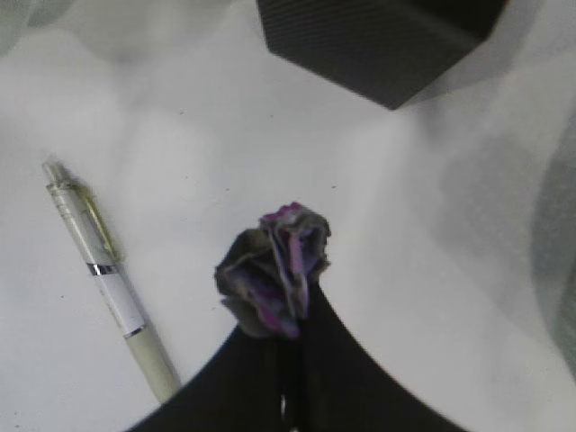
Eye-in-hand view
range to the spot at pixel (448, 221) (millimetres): 223
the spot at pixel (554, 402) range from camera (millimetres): 228
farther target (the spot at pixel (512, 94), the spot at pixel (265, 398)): spot at pixel (512, 94)
